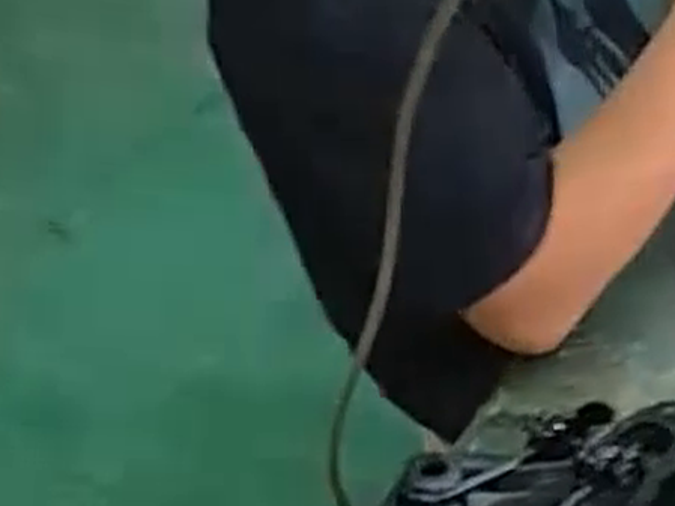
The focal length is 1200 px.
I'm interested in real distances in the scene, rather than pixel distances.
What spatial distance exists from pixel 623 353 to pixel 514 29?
0.918 ft

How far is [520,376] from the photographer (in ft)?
2.964

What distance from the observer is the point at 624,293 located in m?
0.953

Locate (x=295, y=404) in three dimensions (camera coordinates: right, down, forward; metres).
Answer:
(-0.057, 0.225, 1.867)

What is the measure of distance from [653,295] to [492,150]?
0.201 m

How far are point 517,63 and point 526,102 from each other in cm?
3.7

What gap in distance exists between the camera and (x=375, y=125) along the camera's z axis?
807 mm

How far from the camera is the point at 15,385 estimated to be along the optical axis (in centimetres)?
225.7

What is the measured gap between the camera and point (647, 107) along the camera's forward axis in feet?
2.822

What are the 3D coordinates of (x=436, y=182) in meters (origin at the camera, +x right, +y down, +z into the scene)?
(0.072, -0.051, 0.877)

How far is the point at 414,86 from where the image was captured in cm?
76.9

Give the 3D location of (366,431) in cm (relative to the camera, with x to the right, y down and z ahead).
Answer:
(4.3, 24.1, 167.5)

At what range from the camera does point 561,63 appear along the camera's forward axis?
1.037m

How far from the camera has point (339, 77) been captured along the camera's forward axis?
822 mm

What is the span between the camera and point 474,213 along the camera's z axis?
90.0 cm
